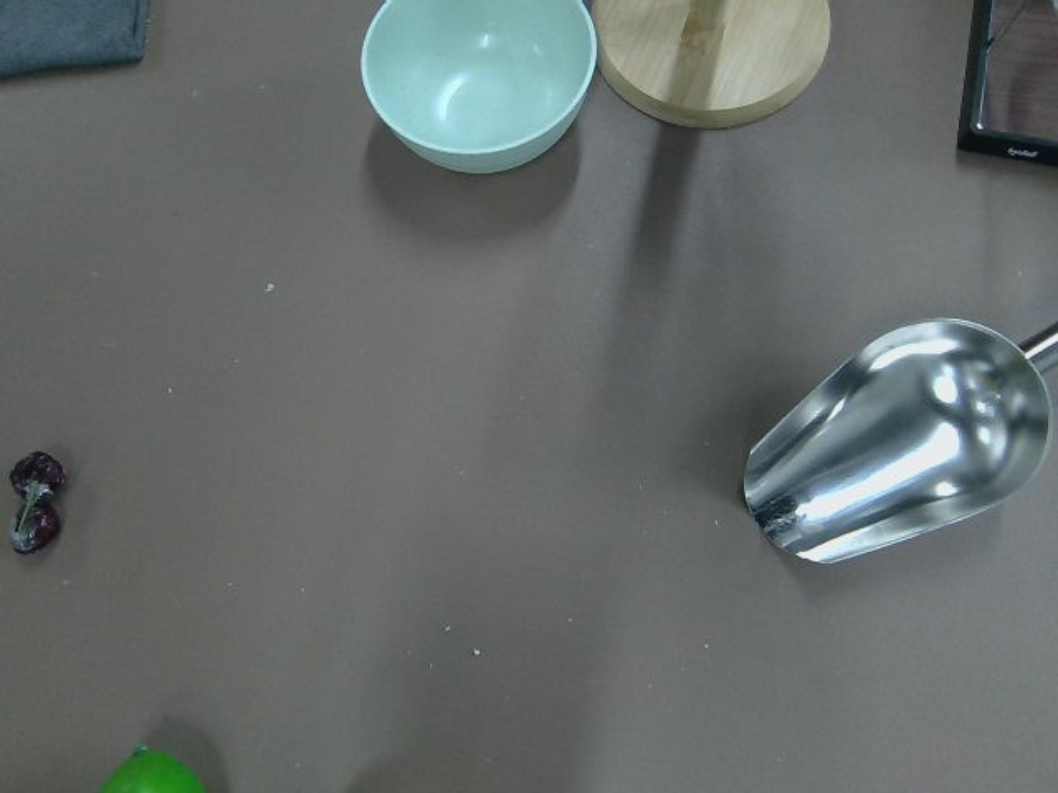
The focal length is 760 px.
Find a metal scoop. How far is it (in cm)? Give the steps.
Pixel: (928, 428)
Edge pixels: (875, 340), (942, 524)
Size in the image = √((942 − 875)² + (524 − 340)²) = 196 px
True size ≈ 9.6 cm
Depth = focal length × true size / size in the image = 760 × 9.6 / 196 = 37.2 cm
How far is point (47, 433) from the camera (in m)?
0.451
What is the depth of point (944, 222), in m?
0.447
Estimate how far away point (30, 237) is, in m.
0.490
